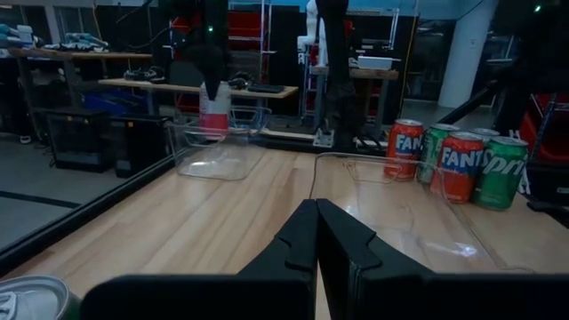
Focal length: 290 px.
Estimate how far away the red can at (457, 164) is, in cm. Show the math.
Real size ~ 12.6 cm
Opposite edges: (448, 199), (467, 132)
Size in pixels = sqrt((467 - 448)**2 + (199 - 132)**2) = 70 px
Depth = focal length * real size / size in pixels = 290 * 12.6 / 70 = 52.2 cm
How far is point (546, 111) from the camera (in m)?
1.443
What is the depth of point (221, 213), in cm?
45.8
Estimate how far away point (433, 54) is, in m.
4.000
